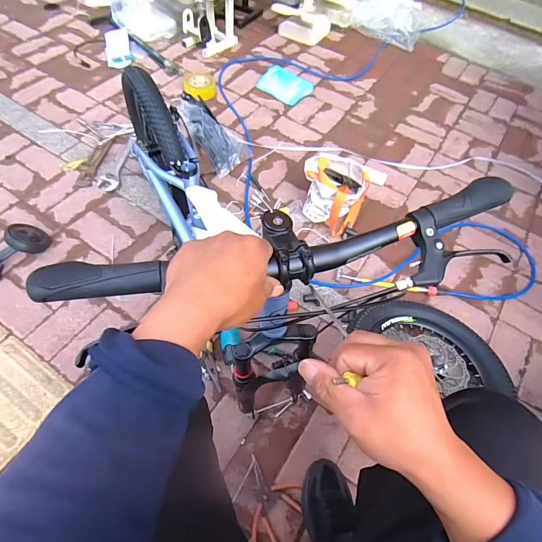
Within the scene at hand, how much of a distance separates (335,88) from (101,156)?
1059 mm

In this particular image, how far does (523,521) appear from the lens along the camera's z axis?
10.05 inches

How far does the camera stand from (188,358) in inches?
10.56

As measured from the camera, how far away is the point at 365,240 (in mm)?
406

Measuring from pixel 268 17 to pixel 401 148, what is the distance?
1237 mm

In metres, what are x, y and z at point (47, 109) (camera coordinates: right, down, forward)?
(-0.895, -0.646, 1.440)

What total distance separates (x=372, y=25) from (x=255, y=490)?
222.4 cm

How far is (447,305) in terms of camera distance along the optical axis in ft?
3.411

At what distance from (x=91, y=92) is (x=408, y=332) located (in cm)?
155.4

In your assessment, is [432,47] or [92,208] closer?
[92,208]

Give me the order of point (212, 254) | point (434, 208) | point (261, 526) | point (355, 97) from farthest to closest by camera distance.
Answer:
point (355, 97), point (261, 526), point (434, 208), point (212, 254)

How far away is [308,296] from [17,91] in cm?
149.6

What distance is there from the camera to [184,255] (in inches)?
13.31

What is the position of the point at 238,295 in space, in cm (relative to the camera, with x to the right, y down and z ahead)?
(-2.8, 2.1, 30.7)

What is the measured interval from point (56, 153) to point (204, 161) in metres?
0.535

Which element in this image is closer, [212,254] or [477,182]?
[212,254]

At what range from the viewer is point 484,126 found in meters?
1.571

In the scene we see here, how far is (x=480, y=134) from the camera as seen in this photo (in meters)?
1.516

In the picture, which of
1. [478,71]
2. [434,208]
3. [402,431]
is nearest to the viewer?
[402,431]

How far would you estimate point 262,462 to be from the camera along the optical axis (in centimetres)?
80.2

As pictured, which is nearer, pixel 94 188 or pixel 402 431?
pixel 402 431

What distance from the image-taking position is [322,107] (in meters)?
1.549

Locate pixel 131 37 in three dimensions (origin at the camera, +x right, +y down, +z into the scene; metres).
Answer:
(-0.676, -1.132, 1.745)
